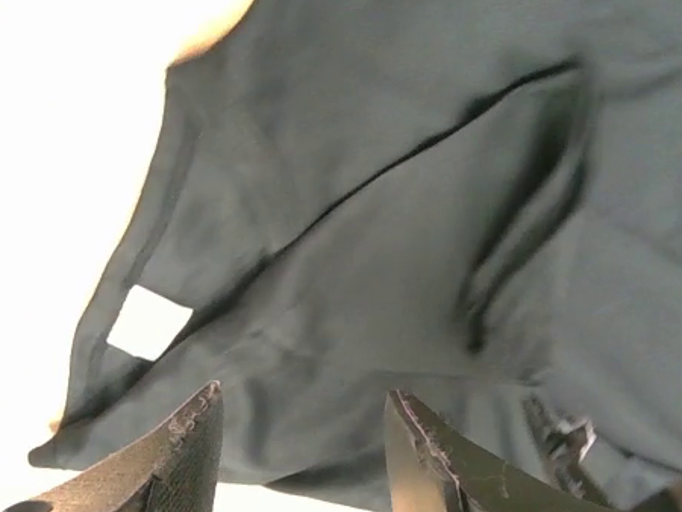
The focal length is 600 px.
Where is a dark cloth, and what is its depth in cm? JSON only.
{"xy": [476, 185], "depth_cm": 23.4}
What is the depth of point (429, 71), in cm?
20.4
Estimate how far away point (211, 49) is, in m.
0.186
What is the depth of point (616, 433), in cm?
37.0
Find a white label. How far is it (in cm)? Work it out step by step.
Pixel: (149, 321)
Edge pixels: (120, 313), (174, 338)
Size in pixels = √((174 - 120)² + (338 - 313)²) = 60 px
Real size ≈ 2.4 cm
Depth = focal length · real size / size in pixels = 600 · 2.4 / 60 = 24.0 cm
